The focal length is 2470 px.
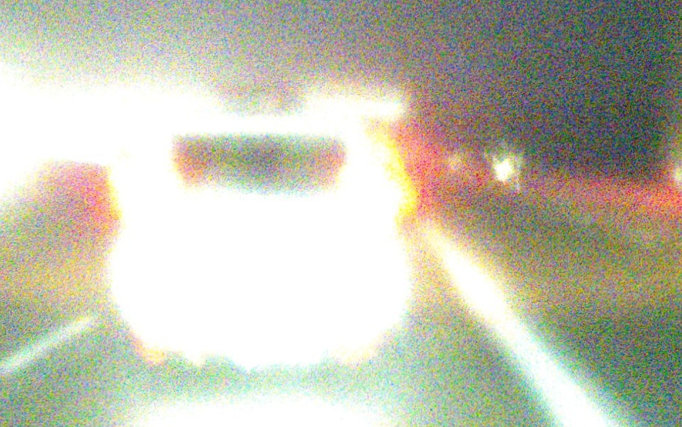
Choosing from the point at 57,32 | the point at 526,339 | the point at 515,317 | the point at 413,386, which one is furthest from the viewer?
the point at 57,32

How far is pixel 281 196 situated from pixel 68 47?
3177 centimetres

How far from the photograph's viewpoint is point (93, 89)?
46.3 meters

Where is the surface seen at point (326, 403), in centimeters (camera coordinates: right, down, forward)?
(-9, 113, 1484)

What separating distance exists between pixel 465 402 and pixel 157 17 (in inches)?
1252

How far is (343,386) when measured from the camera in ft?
48.0

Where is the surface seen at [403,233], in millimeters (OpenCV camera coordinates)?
(378, 117, 14844)

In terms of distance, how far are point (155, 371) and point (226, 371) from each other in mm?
416

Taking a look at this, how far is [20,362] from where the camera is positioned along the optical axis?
1784 centimetres

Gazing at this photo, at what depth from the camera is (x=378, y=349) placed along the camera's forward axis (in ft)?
47.9

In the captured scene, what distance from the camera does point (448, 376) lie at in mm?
14515

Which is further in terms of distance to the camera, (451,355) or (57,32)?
(57,32)

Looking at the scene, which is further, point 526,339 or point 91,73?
point 91,73

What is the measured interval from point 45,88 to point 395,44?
6.58 metres

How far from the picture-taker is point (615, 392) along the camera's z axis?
16267mm

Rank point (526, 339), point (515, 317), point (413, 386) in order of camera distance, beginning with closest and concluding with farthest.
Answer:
1. point (413, 386)
2. point (526, 339)
3. point (515, 317)

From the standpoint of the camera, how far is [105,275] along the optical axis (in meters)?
14.7

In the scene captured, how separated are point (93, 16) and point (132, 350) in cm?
3197

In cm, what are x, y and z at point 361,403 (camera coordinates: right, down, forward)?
(12, 113, 1480)

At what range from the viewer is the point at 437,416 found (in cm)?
1449

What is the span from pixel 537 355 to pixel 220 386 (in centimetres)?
518

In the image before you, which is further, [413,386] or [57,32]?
[57,32]

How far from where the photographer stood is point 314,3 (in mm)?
45924
